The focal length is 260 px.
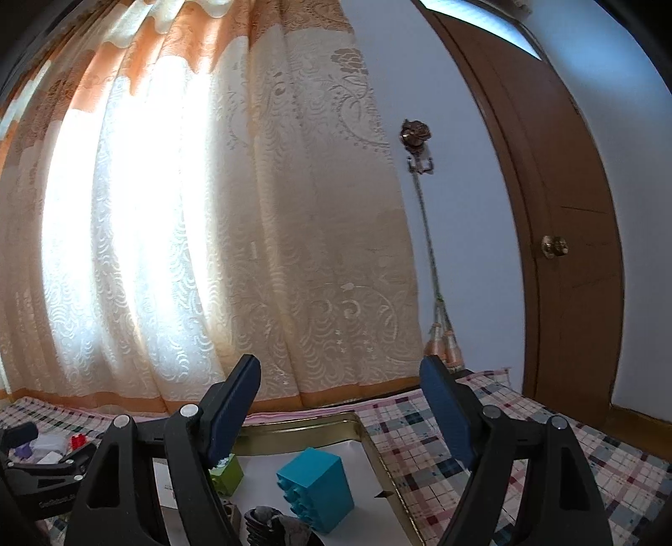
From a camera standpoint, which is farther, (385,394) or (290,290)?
(385,394)

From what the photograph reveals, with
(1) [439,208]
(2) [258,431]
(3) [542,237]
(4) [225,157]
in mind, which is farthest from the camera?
(3) [542,237]

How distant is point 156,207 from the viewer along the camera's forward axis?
30.6 cm

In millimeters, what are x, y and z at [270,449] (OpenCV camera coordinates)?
(-78, 183, 248)

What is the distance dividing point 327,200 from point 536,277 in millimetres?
546

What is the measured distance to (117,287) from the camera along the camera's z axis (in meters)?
0.30

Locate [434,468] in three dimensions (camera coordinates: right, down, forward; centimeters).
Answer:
(9.5, 17.7, 19.8)

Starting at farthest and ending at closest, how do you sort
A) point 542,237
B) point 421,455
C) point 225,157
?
point 542,237
point 225,157
point 421,455

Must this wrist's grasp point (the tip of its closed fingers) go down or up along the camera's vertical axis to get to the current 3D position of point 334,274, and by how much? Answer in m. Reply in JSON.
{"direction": "up", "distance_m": 0.058}

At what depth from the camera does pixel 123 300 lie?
31.2 cm

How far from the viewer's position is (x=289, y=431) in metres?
0.25

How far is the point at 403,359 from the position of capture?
0.39m

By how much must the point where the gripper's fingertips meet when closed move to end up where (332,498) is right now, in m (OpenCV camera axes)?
(-0.006, 0.116, 0.013)

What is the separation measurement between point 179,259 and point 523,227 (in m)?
0.71

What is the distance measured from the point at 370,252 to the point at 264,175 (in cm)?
18.9

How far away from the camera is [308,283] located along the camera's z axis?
0.35 meters

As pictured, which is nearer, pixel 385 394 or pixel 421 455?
pixel 421 455

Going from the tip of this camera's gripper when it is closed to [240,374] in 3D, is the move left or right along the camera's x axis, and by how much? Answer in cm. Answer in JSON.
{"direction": "left", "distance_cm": 3.9}

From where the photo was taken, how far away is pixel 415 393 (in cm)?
36.6

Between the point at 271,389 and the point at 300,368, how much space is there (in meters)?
0.06

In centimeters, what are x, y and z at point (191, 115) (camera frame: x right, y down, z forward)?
(-25.8, -30.5, 31.9)

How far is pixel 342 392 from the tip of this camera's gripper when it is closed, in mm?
282

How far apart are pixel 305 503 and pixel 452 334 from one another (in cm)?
40.4

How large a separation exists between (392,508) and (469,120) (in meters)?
0.73

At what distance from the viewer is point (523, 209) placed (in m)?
0.50

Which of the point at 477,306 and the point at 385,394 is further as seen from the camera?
the point at 477,306

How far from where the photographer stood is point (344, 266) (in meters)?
0.36
